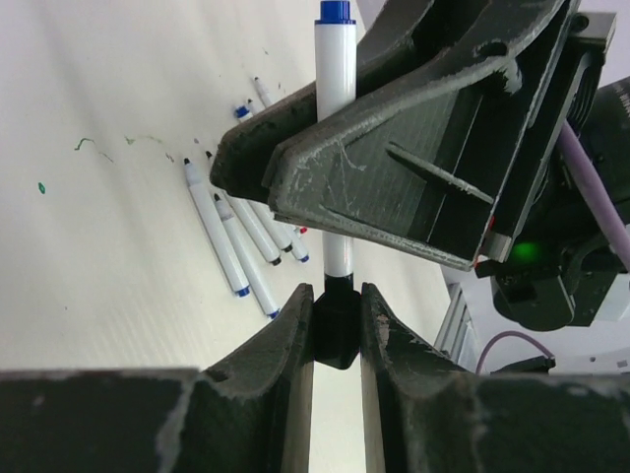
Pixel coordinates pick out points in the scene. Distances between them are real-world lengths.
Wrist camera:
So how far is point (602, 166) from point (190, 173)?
21.2 cm.
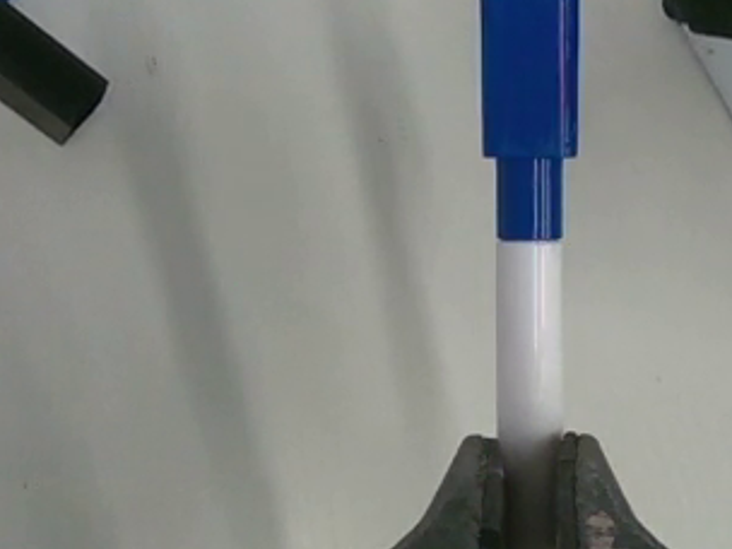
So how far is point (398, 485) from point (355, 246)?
5.1 cm.
